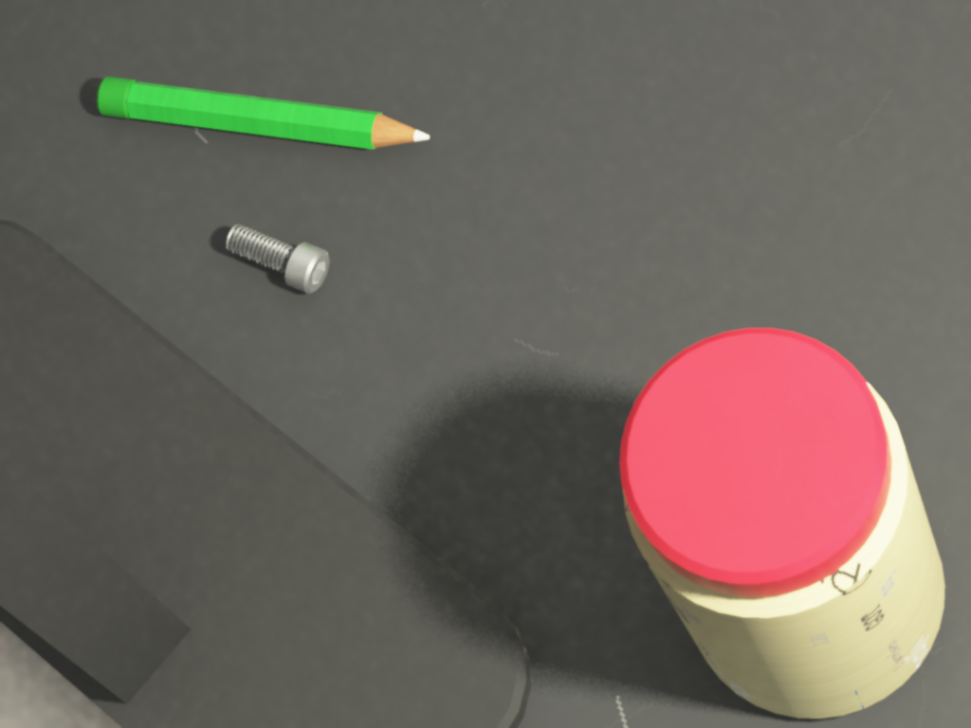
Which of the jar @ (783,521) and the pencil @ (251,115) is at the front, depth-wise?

The jar.

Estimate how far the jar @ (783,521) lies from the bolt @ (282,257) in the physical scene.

21.6 centimeters.

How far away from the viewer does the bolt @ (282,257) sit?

88.7 centimeters.

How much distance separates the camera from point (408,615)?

84.4 centimeters.

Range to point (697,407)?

73.0 centimeters.

